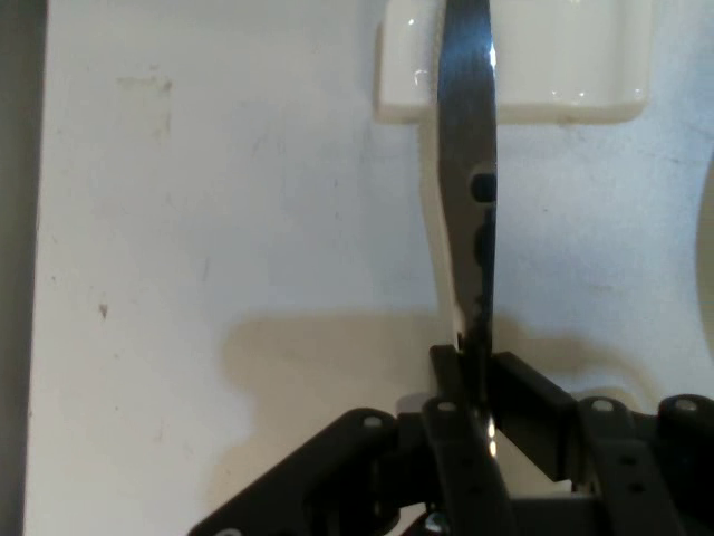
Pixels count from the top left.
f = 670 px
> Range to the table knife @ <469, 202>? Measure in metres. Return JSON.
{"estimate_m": 0.167}
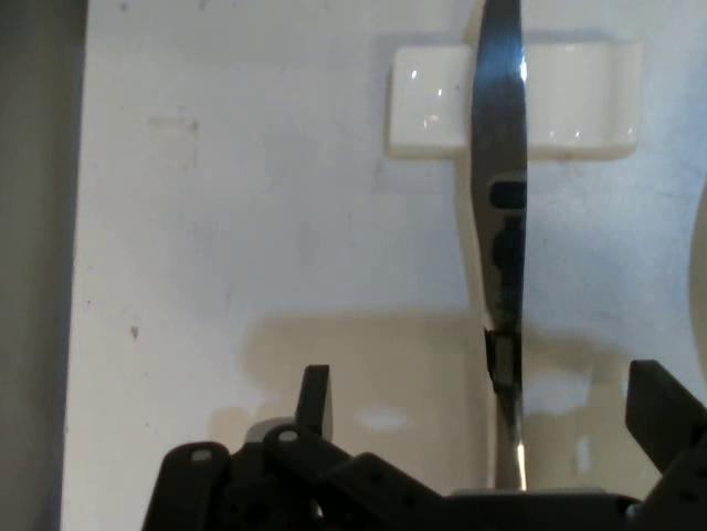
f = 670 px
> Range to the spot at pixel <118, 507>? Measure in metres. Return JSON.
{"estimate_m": 0.249}
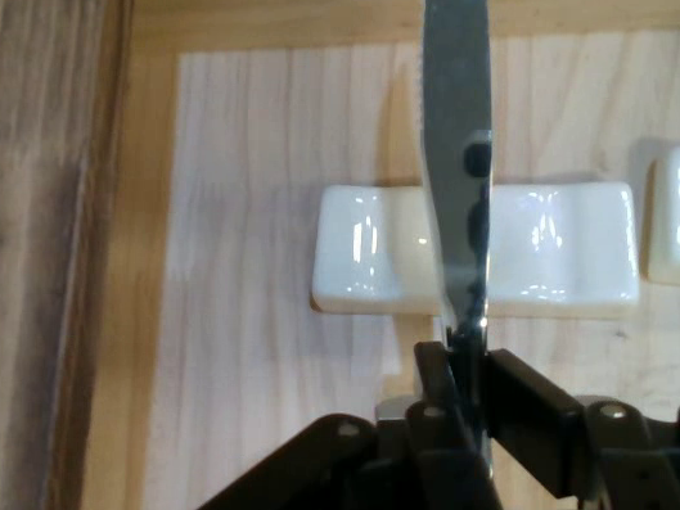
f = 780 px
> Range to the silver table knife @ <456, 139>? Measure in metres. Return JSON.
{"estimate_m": 0.165}
